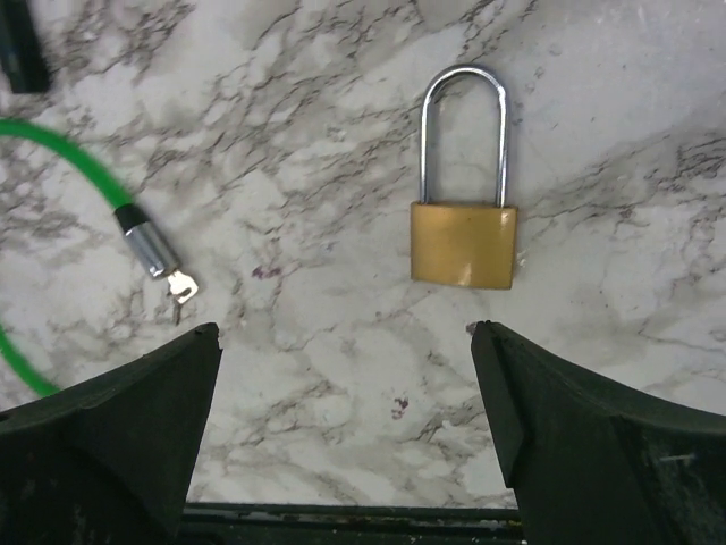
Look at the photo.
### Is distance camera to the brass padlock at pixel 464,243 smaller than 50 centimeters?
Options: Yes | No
Yes

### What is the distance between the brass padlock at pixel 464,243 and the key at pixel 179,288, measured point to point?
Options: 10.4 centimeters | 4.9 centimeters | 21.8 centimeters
21.8 centimeters

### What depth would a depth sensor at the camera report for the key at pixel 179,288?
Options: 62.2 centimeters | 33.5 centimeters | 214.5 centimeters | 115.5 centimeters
33.5 centimeters

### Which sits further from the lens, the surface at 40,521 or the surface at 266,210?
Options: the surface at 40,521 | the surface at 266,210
the surface at 266,210

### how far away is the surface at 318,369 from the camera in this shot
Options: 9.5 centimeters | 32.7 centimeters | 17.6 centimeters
32.7 centimeters

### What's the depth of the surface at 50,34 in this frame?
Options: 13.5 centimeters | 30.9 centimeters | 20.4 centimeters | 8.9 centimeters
30.9 centimeters

